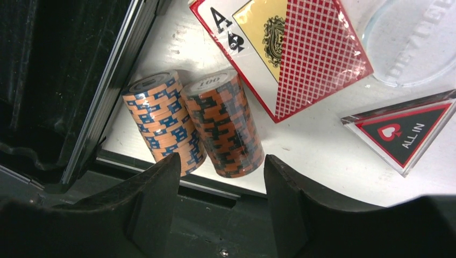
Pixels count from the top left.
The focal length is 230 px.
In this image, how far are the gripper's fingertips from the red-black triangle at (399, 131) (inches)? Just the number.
5.0

